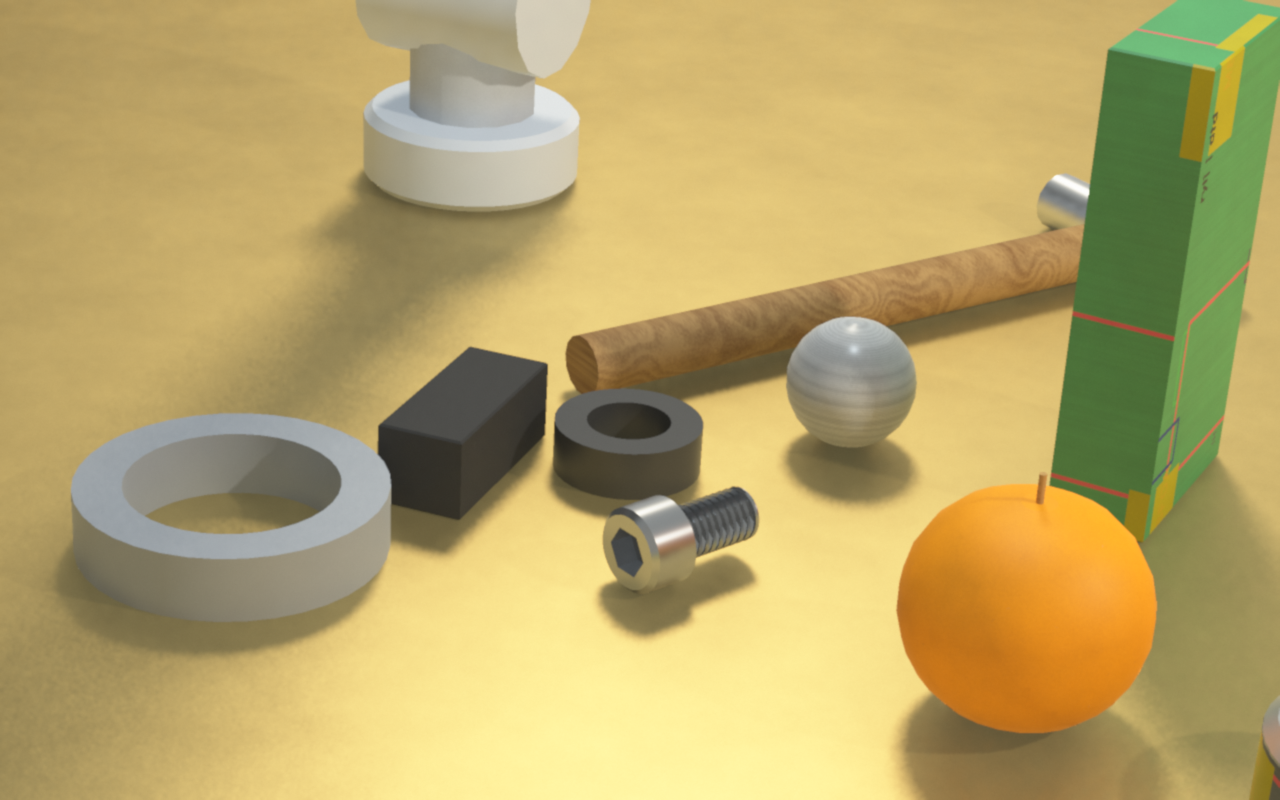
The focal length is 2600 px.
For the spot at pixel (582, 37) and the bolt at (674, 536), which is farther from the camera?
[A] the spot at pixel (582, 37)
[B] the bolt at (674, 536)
[A]
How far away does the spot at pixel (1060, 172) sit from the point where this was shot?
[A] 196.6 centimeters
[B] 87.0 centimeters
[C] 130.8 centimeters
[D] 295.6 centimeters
[C]
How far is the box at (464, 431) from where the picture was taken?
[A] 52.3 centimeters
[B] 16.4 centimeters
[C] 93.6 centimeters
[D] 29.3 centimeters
[C]
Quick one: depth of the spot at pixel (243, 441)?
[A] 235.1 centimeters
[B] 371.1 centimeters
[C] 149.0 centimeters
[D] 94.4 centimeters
[D]
